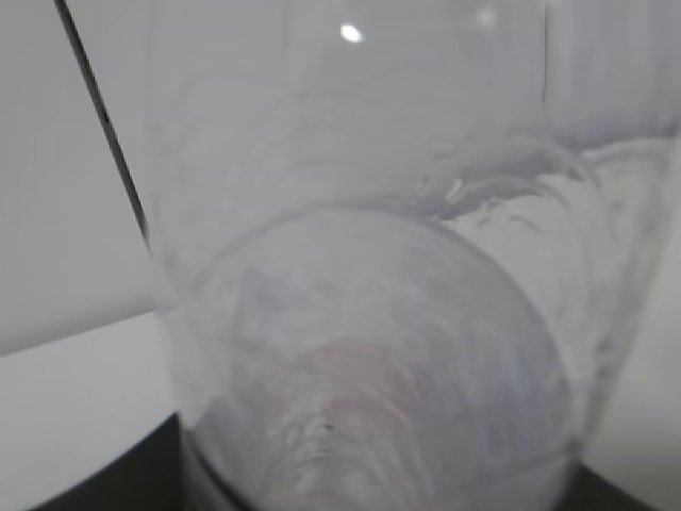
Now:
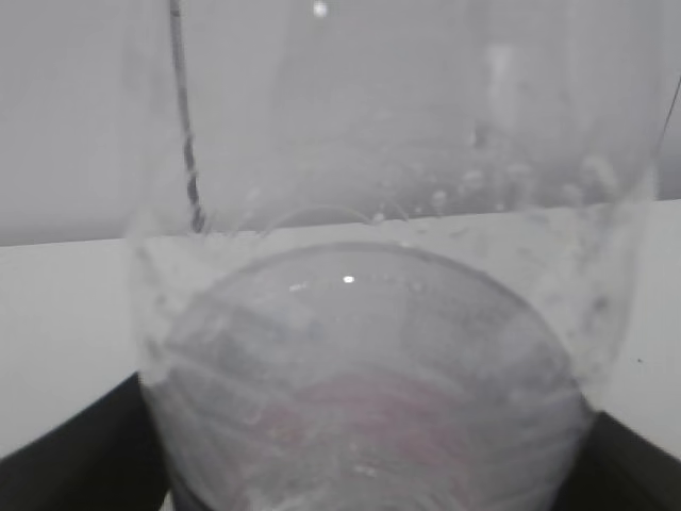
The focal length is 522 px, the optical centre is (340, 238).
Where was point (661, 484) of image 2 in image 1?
on the gripper
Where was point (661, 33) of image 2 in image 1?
[518, 58]
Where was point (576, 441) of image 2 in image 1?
on the gripper
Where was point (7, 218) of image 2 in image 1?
[16, 333]
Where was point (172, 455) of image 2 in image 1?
on the gripper
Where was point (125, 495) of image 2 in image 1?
on the gripper
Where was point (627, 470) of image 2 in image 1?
on the gripper
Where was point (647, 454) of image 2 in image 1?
on the gripper
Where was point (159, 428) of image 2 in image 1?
on the gripper
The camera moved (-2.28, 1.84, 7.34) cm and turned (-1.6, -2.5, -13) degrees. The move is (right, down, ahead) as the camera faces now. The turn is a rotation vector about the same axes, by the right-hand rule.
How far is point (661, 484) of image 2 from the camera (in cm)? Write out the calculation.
Same point in image 1: it moves with the camera, so can't triangulate
Depth by eye ≈ 7.2 cm
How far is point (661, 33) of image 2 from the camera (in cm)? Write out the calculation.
Same point in image 1: (518, 58)
Lens distortion: small
Corrected for the turn = (518, 58) rotated by (1.6, 2.5, 13) degrees = (584, 87)
Parallax in x = 584 - 661 = -77 px
Pixels from centre = 584 - 340 = 244 px
Depth = (focal length * move right - pixels from centre * move ahead) / parallax = (522 * (-2.28) - 244 * 7.34) / (-77) = (-1190.16 - 1790.96) / (-77) = -2981.12 / (-77) = 38.7 cm
